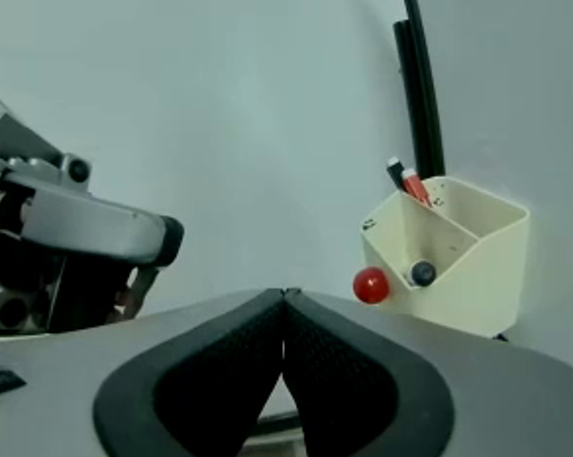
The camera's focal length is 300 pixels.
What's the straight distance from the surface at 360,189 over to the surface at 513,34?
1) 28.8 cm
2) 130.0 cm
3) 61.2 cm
3) 61.2 cm
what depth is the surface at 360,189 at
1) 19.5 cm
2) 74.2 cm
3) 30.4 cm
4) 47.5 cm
2) 74.2 cm
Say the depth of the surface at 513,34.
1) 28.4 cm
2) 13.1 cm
2) 13.1 cm
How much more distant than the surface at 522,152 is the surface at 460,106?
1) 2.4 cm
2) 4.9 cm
2) 4.9 cm
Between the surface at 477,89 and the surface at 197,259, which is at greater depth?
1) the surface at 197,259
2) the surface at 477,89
1) the surface at 197,259
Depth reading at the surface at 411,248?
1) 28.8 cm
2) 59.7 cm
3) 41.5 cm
1) 28.8 cm
